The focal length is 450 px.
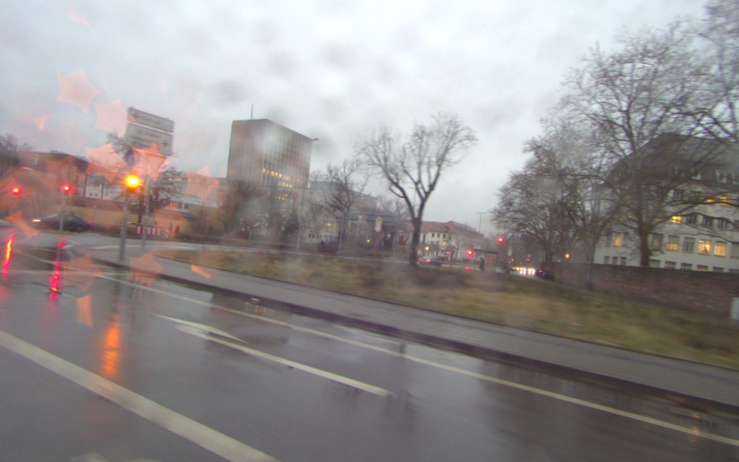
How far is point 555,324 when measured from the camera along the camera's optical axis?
458 inches

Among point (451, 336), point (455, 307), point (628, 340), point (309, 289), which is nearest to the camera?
point (451, 336)

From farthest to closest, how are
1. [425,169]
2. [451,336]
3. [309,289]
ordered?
1. [425,169]
2. [309,289]
3. [451,336]

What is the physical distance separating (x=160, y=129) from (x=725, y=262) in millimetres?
73770

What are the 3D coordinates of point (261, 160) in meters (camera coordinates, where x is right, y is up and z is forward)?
(-4.35, 2.68, 18.08)

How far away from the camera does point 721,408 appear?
6456 millimetres

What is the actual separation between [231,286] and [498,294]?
9754 mm

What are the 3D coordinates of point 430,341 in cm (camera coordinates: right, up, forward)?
(120, -210, 880)

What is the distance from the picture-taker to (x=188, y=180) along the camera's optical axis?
17.2 metres

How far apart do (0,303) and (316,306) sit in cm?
595

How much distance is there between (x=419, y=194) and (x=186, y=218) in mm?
17304

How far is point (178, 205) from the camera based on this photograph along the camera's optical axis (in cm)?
1711

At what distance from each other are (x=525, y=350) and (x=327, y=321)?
163 inches

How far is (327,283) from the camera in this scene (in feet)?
48.9

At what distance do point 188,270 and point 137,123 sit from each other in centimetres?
554

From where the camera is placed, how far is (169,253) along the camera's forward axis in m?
20.0

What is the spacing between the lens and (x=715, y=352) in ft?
33.0

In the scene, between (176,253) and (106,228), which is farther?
(176,253)

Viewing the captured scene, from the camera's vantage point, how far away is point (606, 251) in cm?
6953

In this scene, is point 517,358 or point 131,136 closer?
point 517,358

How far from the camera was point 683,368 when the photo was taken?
8.36 m

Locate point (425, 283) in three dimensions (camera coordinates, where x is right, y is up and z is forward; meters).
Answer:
(2.10, -1.88, 16.66)
